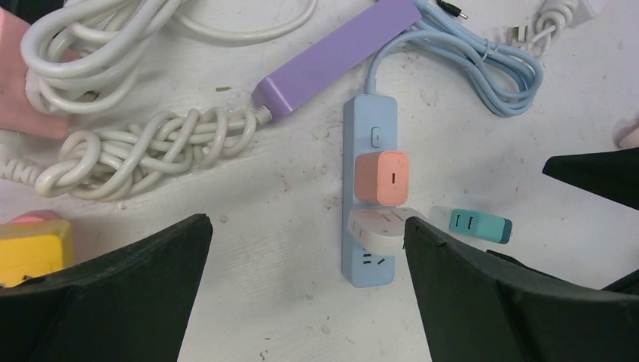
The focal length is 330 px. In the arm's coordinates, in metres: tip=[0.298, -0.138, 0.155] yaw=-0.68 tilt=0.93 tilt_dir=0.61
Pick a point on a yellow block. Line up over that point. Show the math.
Yellow block: pixel (30, 245)
Going straight down, the gripper lands at: (256, 202)
Gap right in the picture ≈ -0.130 m
Gap up in the picture ≈ -0.015 m
Picture right, in the arm's axes = (cos(yaw), sin(yaw)) = (cos(-0.68), sin(-0.68)) = (0.778, -0.629)
Picture up, in the arm's axes = (-sin(yaw), cos(yaw)) = (0.629, 0.778)
Move = gap right × picture right + gap up × picture up = -0.130 × (0.778, -0.629) + (-0.015) × (0.629, 0.778) = (-0.111, 0.070) m
Goal = tip + move = (0.298, -0.138) + (-0.111, 0.070) = (0.187, -0.068) m
Distance to move = √((-0.111)² + 0.070²) = 0.131 m
Lined up to begin with (within 0.02 m)? 0.131 ≥ 0.02, so no
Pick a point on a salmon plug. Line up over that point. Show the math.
Salmon plug: pixel (382, 178)
Going straight down, the gripper lands at: (256, 202)
Gap right in the picture ≈ 0.084 m
Gap up in the picture ≈ 0.022 m
Picture right, in the arm's axes = (cos(yaw), sin(yaw)) = (cos(-0.68), sin(-0.68)) = (0.778, -0.629)
Picture up, in the arm's axes = (-sin(yaw), cos(yaw)) = (0.629, 0.778)
Move = gap right × picture right + gap up × picture up = 0.084 × (0.778, -0.629) + 0.022 × (0.629, 0.778) = (0.079, -0.036) m
Goal = tip + move = (0.298, -0.138) + (0.079, -0.036) = (0.377, -0.174) m
Distance to move = √(0.079² + (-0.036)²) = 0.087 m
Lined up to begin with (within 0.02 m)? 0.087 ≥ 0.02, so no
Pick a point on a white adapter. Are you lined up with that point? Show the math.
White adapter: pixel (376, 231)
Going straight down, the gripper lands at: (256, 202)
Gap right in the picture ≈ 0.076 m
Gap up in the picture ≈ -0.017 m
Picture right, in the arm's axes = (cos(yaw), sin(yaw)) = (cos(-0.68), sin(-0.68)) = (0.778, -0.629)
Picture up, in the arm's axes = (-sin(yaw), cos(yaw)) = (0.629, 0.778)
Move = gap right × picture right + gap up × picture up = 0.076 × (0.778, -0.629) + (-0.017) × (0.629, 0.778) = (0.048, -0.061) m
Goal = tip + move = (0.298, -0.138) + (0.048, -0.061) = (0.346, -0.199) m
Distance to move = √(0.048² + (-0.061)²) = 0.078 m
Lined up (within 0.02 m)? 0.078 ≥ 0.02, so no
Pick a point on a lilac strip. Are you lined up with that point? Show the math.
Lilac strip: pixel (334, 56)
Going straight down, the gripper lands at: (256, 202)
Gap right in the picture ≈ 0.051 m
Gap up in the picture ≈ 0.116 m
Picture right, in the arm's axes = (cos(yaw), sin(yaw)) = (cos(-0.68), sin(-0.68)) = (0.778, -0.629)
Picture up, in the arm's axes = (-sin(yaw), cos(yaw)) = (0.629, 0.778)
Move = gap right × picture right + gap up × picture up = 0.051 × (0.778, -0.629) + 0.116 × (0.629, 0.778) = (0.113, 0.058) m
Goal = tip + move = (0.298, -0.138) + (0.113, 0.058) = (0.411, -0.080) m
Distance to move = √(0.113² + 0.058²) = 0.127 m
Lined up (within 0.02 m)? 0.127 ≥ 0.02, so no
